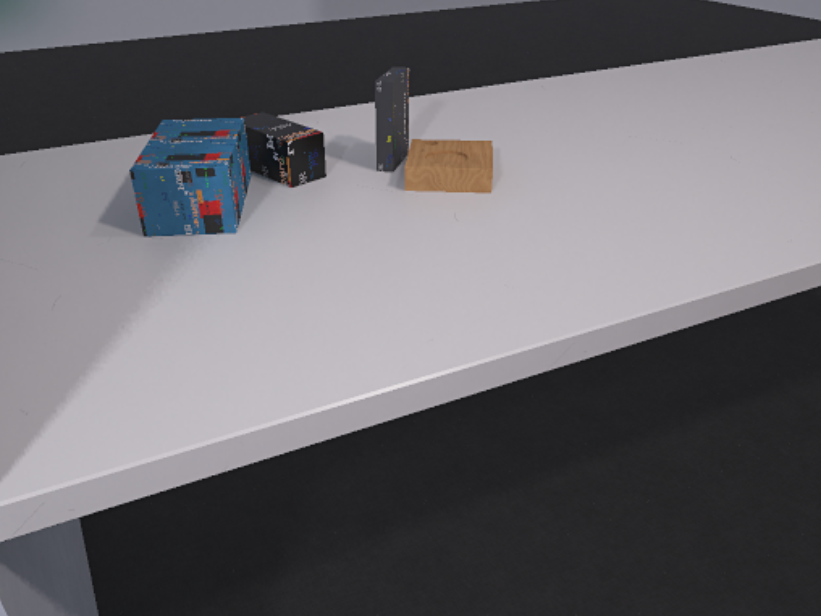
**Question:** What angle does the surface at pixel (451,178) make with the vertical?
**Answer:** Approx. 0 degrees.

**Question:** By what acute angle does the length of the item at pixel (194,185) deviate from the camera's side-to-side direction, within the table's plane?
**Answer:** Approx. 85 degrees.

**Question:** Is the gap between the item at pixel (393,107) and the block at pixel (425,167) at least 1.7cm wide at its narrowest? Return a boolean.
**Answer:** False

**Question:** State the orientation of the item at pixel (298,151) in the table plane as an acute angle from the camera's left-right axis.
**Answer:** Approx. 45 degrees.

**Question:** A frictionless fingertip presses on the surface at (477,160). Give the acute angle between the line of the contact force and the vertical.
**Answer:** Approx. 1 degree.

